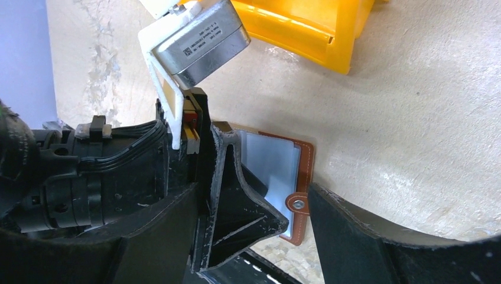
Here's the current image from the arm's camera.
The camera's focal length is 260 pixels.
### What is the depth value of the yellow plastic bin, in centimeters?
15.8 cm.

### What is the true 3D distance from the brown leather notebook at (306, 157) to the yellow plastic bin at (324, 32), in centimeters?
10.5 cm.

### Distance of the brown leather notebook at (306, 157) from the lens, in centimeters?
22.6 cm.

